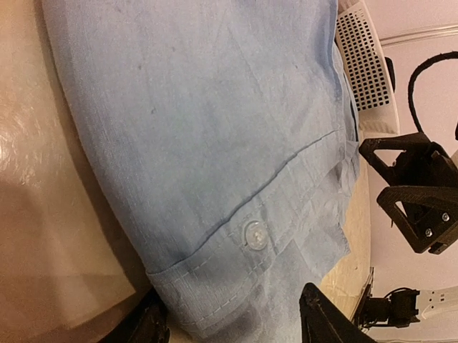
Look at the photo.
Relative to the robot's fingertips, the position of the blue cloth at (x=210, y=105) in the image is higher.
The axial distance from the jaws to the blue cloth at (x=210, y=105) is 6.4 centimeters.
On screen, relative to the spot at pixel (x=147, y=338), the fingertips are higher.
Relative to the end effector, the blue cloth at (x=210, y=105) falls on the left.
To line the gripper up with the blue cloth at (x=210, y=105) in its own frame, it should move 1.0 centimeters left and 6.3 centimeters up.
